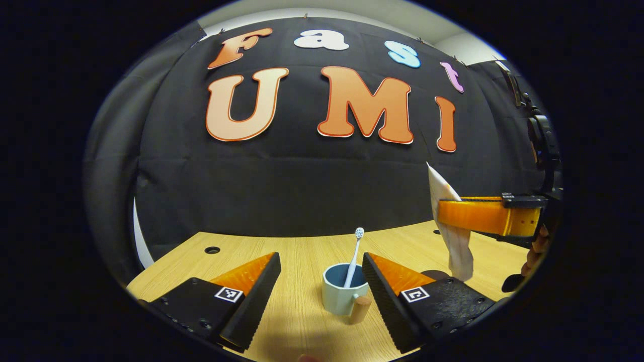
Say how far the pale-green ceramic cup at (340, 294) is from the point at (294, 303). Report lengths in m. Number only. 0.125
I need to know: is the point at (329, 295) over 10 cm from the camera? Yep
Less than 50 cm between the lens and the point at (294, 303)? Yep
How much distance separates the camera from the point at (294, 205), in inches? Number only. 22.2
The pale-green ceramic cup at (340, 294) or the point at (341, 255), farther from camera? point at (341, 255)
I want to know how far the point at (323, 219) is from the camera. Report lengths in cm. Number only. 58.7
